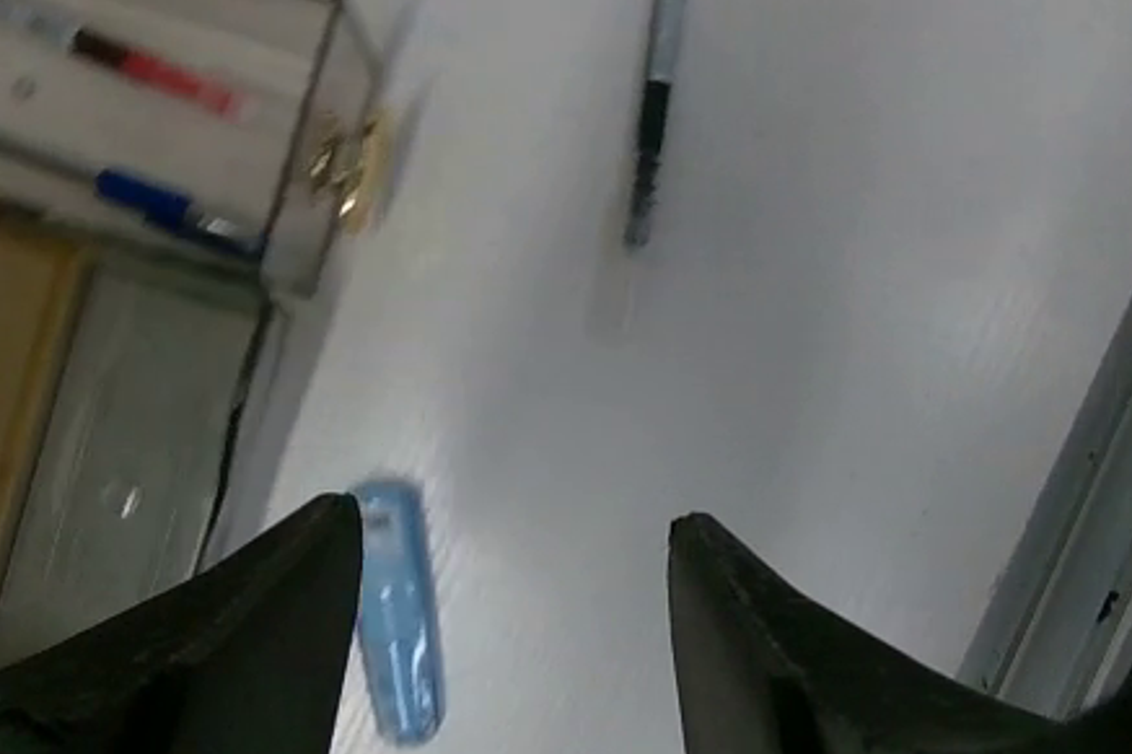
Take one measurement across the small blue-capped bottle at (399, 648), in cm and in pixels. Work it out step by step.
Actual span ≈ 8.6 cm
Opposite edges: (382, 479), (410, 744)
Apparent span = √((410 − 382)² + (744 − 479)²) = 266 px
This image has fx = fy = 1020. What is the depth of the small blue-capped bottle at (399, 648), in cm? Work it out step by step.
Depth = focal length × actual span / apparent span = 1020 × 8.6 / 266 = 33.0 cm
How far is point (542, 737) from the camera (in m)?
0.34
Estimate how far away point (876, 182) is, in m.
0.34
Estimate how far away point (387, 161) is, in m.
0.33
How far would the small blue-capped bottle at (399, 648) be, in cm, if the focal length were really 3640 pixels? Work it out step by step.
Depth = focal length × actual span / apparent span = 3640 × 8.6 / 266 = 117.7 cm
